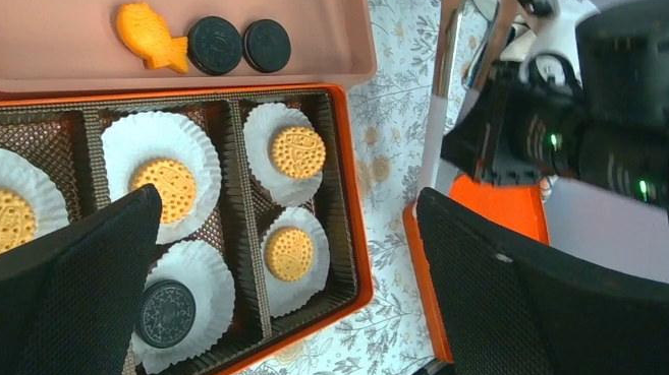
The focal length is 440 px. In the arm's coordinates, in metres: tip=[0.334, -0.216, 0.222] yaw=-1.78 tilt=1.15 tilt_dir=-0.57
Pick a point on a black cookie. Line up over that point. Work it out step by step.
Black cookie: pixel (214, 37)
Going straight down, the gripper lands at: (115, 198)
Error right in the picture ≈ 0.062 m
Error up in the picture ≈ 0.127 m
Picture right, in the arm's axes = (cos(yaw), sin(yaw)) = (cos(-1.78), sin(-1.78)) = (-0.208, -0.978)
Picture up, in the arm's axes = (-sin(yaw), cos(yaw)) = (0.978, -0.208)
Move = error right × picture right + error up × picture up = 0.062 × (-0.208, -0.978) + 0.127 × (0.978, -0.208) = (0.111, -0.087) m
Goal = tip + move = (0.334, -0.216) + (0.111, -0.087) = (0.445, -0.303) m
Length of the move = √(0.111² + (-0.087)²) = 0.141 m
Already lined up (within 0.02 m)? 0.141 ≥ 0.02, so no
